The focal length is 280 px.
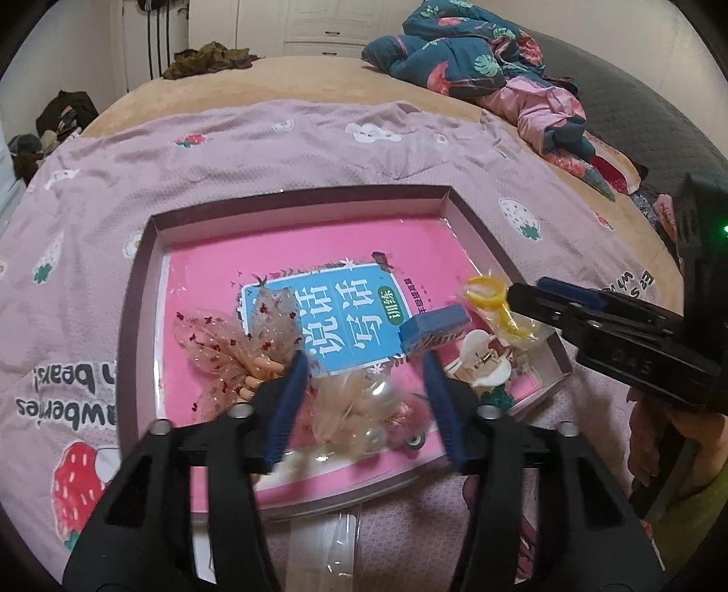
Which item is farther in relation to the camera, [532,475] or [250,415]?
[532,475]

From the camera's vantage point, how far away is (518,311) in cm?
15.2

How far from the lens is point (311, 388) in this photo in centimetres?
14.8

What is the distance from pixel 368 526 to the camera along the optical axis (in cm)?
12.0

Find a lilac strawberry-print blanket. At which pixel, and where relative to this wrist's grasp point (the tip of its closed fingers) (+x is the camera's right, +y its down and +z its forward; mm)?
(319, 137), offset (-63, -253, 223)

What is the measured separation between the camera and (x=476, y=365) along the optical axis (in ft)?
0.53

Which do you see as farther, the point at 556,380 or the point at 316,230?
the point at 316,230

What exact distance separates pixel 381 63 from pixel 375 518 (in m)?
1.38

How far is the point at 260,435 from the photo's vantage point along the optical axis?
6.8cm

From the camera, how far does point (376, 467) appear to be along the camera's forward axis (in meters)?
0.14

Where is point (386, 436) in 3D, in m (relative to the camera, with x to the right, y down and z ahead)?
(0.013, 0.082, 0.141)

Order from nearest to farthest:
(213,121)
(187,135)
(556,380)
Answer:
(556,380), (187,135), (213,121)

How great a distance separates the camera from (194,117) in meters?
0.37

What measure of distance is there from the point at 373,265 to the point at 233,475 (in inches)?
8.00

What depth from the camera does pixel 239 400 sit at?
129 mm

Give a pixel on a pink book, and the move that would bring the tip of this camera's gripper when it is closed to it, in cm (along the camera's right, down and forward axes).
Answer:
[295,254], offset (-5.8, -6.5, 10.1)

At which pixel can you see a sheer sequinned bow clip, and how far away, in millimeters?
[223,346], 146 millimeters

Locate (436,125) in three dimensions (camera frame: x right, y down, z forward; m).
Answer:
(0.144, -0.329, 0.478)

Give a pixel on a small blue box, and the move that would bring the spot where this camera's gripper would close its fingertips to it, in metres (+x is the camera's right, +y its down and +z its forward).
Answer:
[432, 328], offset (0.045, -0.010, 0.045)

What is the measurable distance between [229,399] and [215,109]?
21.14 inches

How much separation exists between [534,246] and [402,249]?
17.7 centimetres

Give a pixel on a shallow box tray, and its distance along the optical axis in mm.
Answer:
(295, 196), 233 mm
